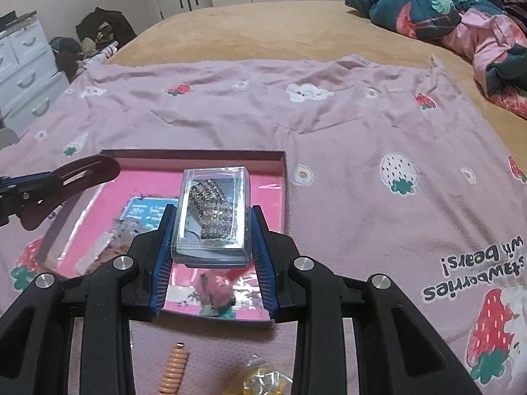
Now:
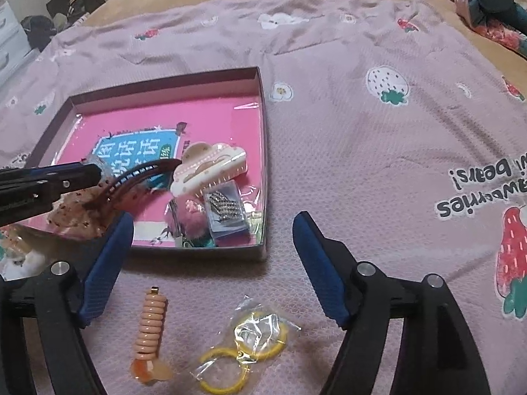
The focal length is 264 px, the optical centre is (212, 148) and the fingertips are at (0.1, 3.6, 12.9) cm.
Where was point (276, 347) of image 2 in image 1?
out of view
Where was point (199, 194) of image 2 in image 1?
[227, 270]
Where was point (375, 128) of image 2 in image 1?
[382, 218]
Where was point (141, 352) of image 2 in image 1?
[163, 392]
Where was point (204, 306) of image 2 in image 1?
[220, 360]
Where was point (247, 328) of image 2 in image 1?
[253, 380]
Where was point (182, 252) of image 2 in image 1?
[209, 319]
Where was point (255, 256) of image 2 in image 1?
[266, 326]
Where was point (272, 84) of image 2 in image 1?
[295, 166]
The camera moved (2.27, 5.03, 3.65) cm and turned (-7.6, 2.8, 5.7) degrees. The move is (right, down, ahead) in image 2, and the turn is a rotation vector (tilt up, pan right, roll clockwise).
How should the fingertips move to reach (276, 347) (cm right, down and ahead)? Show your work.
In image 1: out of view, so can't triangulate
Estimated depth ≈ 13.7 cm
Right of the camera ≈ 4.3 cm
Down from the camera ≈ 13.4 cm
From the fingertips = (right, down, depth) − fingertips = (4.3, 13.4, 13.7) − (0.1, 3.6, 12.9) = (4.2, 9.8, 0.8) cm
If I closed now, would that point be between the fingertips? no
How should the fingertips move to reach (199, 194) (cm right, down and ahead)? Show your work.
In image 1: (227, 270)
Lens distortion: too large to triangulate
Estimated depth ≈ 22.7 cm
Right of the camera = (x − centre x) × depth / focal length = (199 − 212) × 22.7 / 264 = -1.1 cm
Down from the camera = (y − centre y) × depth / focal length = (194 − 148) × 22.7 / 264 = 4.0 cm
From the fingertips = (right, down, depth) − fingertips = (-1.1, 4.0, 22.7) − (0.1, 3.6, 12.9) = (-1.2, 0.4, 9.8) cm
If I closed now, would that point be between the fingertips? no
